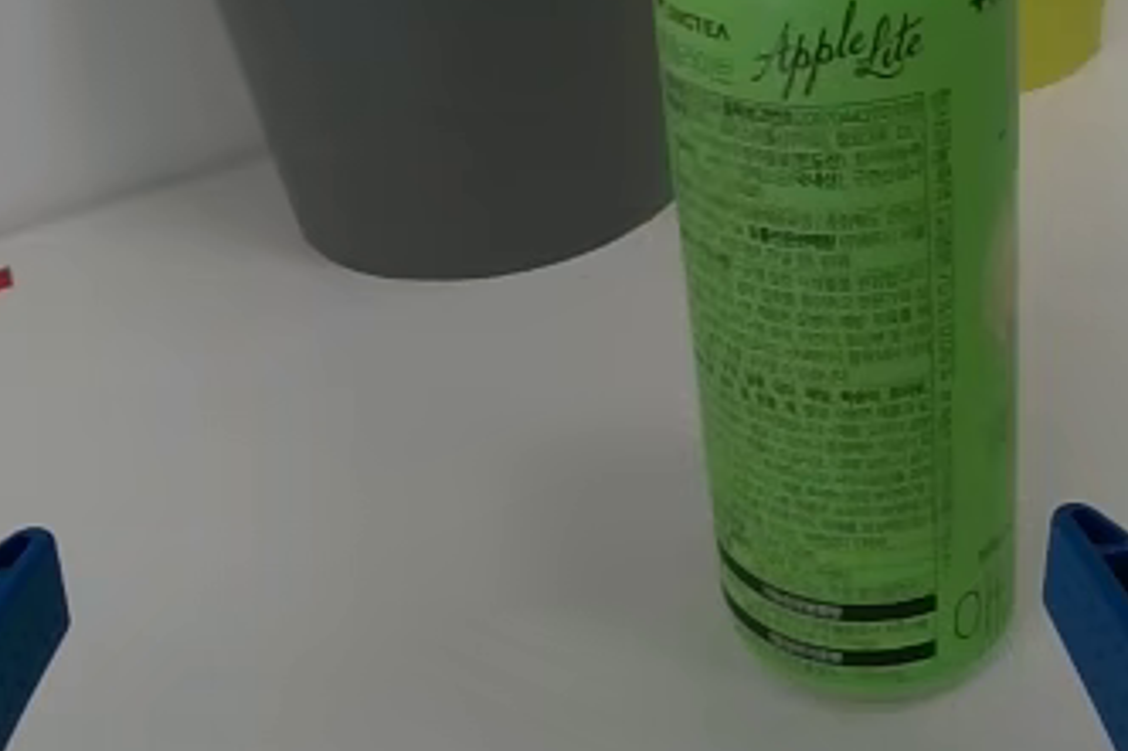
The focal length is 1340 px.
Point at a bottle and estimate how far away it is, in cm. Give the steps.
Position in the image: (837, 338)
Endpoints: (671, 158), (1017, 158)
Span in pixels = 1017 - 671 = 346 px
Actual span: about 6.1 cm
Depth = focal length * actual span / span in pixels = 1340 * 6.1 / 346 = 23.6 cm
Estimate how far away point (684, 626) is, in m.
0.302
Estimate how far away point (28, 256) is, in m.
0.529
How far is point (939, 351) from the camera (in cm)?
23.6
